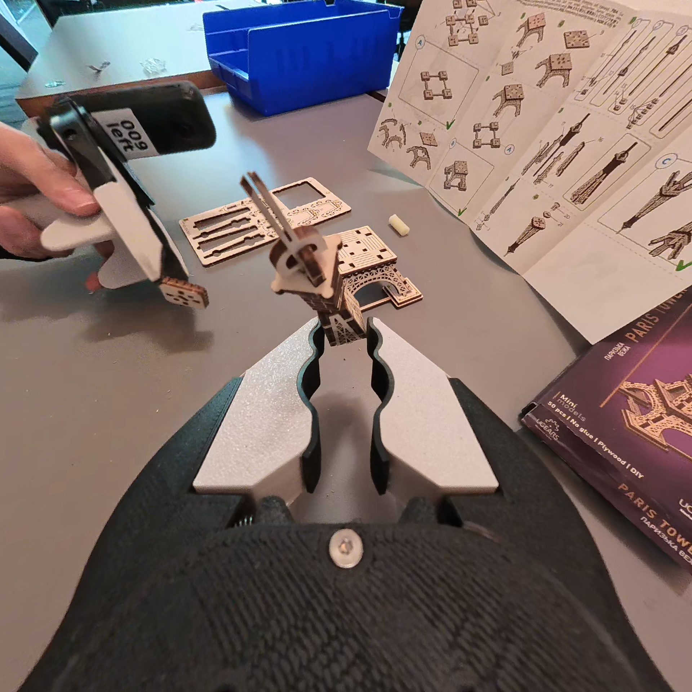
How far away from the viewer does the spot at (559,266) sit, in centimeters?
approximately 22.8 cm
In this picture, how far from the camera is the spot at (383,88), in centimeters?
approximately 56.4 cm
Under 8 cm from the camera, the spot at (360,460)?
no
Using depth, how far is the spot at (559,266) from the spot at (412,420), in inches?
approximately 8.9 in
